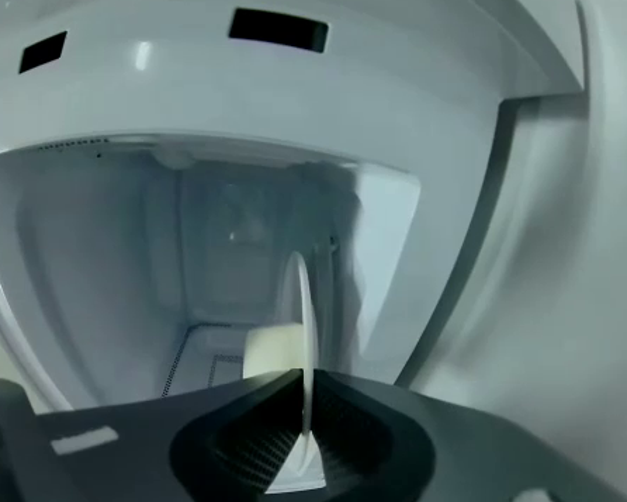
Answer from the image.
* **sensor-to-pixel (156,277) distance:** 28.2 cm
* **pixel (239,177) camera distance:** 30.7 cm
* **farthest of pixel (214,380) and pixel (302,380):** pixel (214,380)
